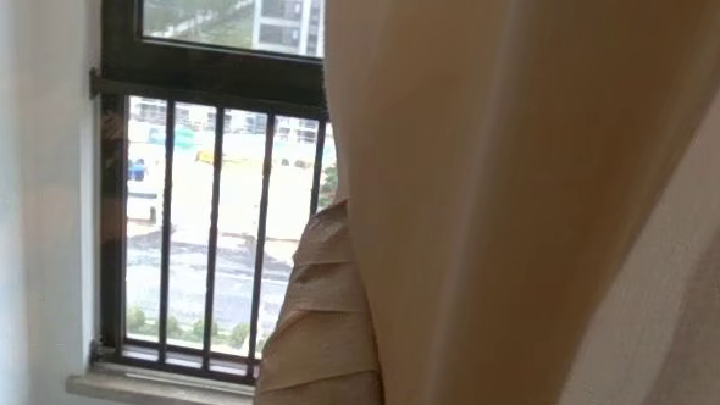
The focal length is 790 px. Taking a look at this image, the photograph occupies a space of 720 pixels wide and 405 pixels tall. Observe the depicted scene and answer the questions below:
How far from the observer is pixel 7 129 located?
1.660m

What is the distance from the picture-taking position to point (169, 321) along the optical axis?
6.576 ft

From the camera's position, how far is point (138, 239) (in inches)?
76.28

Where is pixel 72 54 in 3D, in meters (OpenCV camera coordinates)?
(-0.644, -0.330, 1.738)

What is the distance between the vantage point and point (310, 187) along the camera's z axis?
73.46 inches

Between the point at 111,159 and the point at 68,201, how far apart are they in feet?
0.477

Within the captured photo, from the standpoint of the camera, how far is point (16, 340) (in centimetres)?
181.7

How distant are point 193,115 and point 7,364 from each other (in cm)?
74.0

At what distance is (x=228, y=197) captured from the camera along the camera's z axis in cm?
188.8

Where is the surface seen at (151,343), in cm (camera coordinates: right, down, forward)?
(-55.1, 37.8, 202.7)

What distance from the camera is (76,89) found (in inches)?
69.50

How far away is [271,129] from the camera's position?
6.063 feet

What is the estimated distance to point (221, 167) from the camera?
73.55 inches

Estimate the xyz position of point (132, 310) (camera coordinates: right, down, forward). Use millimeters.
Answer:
(-595, 286, 2001)
